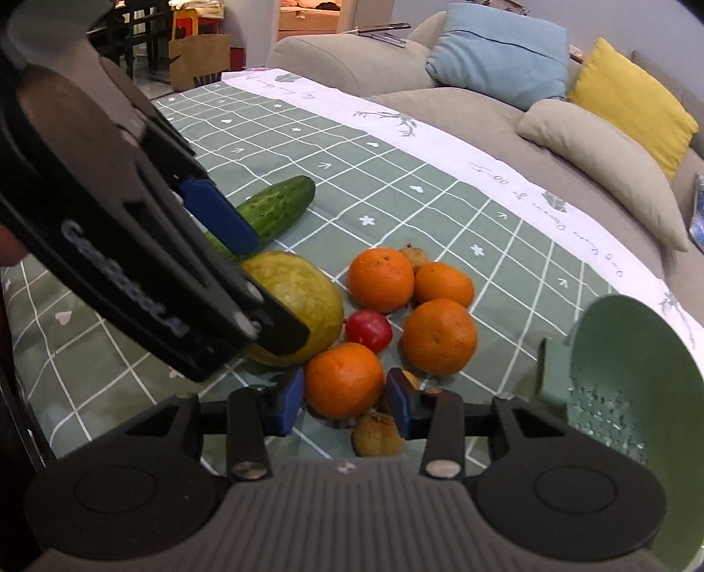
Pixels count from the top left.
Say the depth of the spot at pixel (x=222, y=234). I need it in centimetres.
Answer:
16.8 cm or so.
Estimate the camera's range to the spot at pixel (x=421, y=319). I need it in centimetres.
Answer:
About 19.4 cm.
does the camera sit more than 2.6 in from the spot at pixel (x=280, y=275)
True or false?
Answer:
True
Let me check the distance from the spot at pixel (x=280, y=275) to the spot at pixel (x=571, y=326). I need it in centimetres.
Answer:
It comes to 25.9 cm.
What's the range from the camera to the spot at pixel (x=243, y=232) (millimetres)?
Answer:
I'd say 173 mm.
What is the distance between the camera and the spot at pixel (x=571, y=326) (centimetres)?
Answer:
It's about 25.3 cm away.
